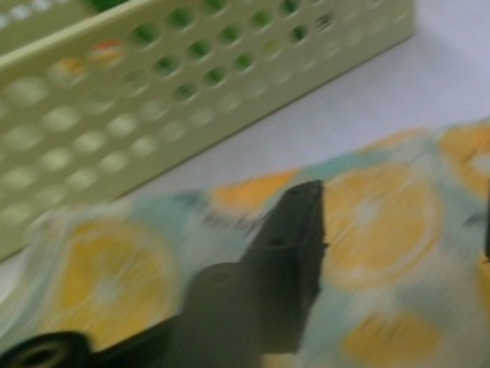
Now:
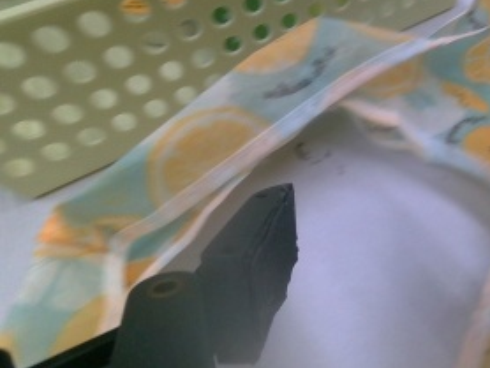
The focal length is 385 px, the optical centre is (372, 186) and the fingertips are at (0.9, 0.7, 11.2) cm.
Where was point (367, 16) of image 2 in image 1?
[333, 46]
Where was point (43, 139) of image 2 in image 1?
out of view
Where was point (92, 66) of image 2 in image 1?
[35, 129]
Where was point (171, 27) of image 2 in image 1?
[112, 83]
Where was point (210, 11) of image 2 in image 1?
[152, 64]
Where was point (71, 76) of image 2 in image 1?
[15, 142]
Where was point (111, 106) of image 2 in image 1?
[65, 165]
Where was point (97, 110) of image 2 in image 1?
[50, 171]
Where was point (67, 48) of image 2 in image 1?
[6, 115]
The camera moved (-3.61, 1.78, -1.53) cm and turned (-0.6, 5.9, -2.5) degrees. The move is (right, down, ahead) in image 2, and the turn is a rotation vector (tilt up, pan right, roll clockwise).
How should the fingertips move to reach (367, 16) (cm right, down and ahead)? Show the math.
Same point in image 1: (333, 46)
Lens distortion: small
Without the rotation = (333, 46) rotated by (0.6, -5.9, 2.5) degrees = (299, 37)
Parallax in x = 299 − 367 = -68 px
Pixels from centre = 299 − 372 = -73 px
Depth = (focal length × move right − pixels from centre × move ahead) / parallax = (385 × (-3.61) − (-73) × (-1.53)) / (-68) = (-1389.85 − 111.69) / (-68) = -1501.54 / (-68) = 22.1 cm
Right of the camera = (x − centre x) × depth / focal length = (367 − 372) × 22.1 / 385 = -0.3 cm
Down from the camera = (y − centre y) × depth / focal length = (16 − 186) × 22.1 / 385 = -9.8 cm
From the fingertips = (right, down, depth) − fingertips = (-0.3, -9.8, 22.1) − (0.9, 0.7, 11.2) = (-1.2, -10.5, 10.9) cm
Is that point where the fingertips would close? no
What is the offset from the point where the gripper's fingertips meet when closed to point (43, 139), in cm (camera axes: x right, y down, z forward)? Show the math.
Same point in image 1: out of view, so can't triangulate
Depth by eye ≈ 16.1 cm
Right of the camera ≈ -14.0 cm
Down from the camera ≈ -2.0 cm
From the fingertips = (right, down, depth) − fingertips = (-14.0, -2.0, 16.1) − (0.9, 0.7, 11.2) = (-14.9, -2.7, 4.9) cm
Is that point where the fingertips would close? no
